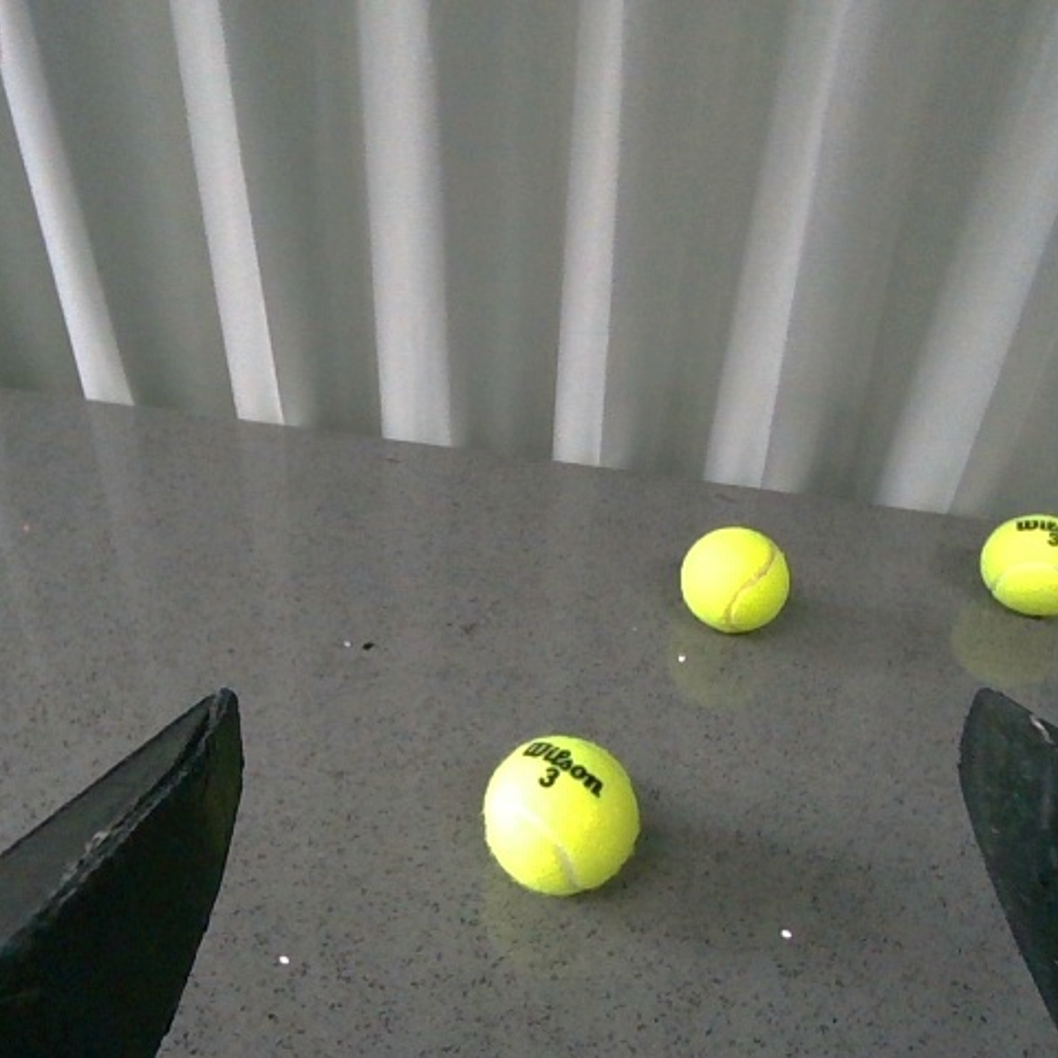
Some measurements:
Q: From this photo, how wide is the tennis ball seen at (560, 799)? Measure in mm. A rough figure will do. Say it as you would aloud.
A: sixty-five millimetres
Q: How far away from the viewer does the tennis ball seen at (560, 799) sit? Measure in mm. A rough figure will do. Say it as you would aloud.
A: three hundred sixty-one millimetres
